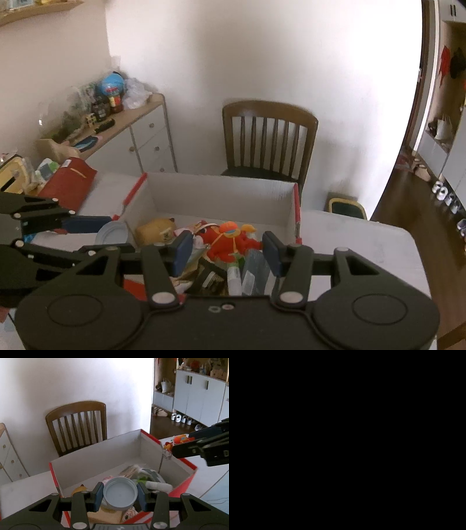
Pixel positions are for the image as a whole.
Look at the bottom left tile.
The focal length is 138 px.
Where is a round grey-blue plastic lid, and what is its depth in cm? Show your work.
Position in the image: (120, 494)
Opposite edges: (117, 510), (122, 476)
Size in the image = √((122 - 117)² + (510 - 476)²) = 34 px
Real size ≈ 3.8 cm
Distance = focal length × real size / size in the image = 138 × 3.8 / 34 = 15.4 cm
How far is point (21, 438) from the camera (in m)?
0.856
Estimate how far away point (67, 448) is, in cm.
106.1
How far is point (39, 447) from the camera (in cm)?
96.6
